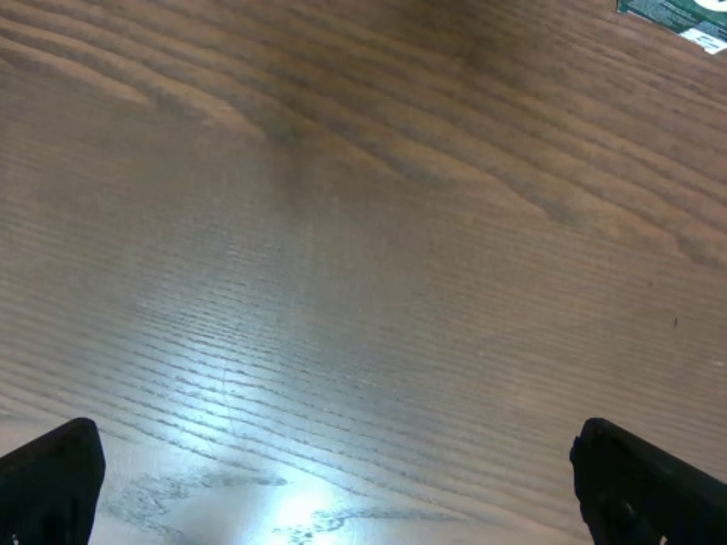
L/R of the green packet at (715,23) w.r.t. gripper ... right
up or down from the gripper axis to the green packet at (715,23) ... up
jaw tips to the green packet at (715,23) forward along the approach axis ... 21cm
